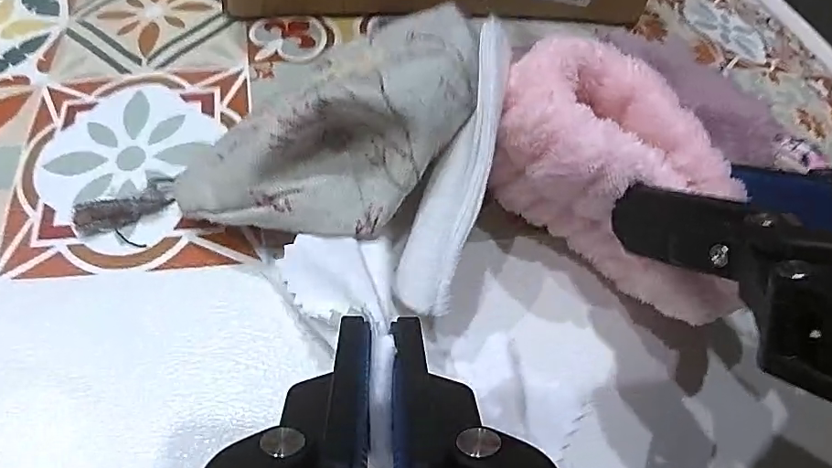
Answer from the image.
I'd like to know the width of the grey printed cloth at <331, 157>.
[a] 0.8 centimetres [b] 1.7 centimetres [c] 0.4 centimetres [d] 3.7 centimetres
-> d
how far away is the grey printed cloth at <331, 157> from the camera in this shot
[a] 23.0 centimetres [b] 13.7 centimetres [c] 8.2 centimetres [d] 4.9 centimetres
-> b
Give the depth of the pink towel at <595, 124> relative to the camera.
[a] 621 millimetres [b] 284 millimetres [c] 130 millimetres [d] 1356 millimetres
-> c
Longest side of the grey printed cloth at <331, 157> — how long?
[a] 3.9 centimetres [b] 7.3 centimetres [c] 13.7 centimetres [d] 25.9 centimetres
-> b
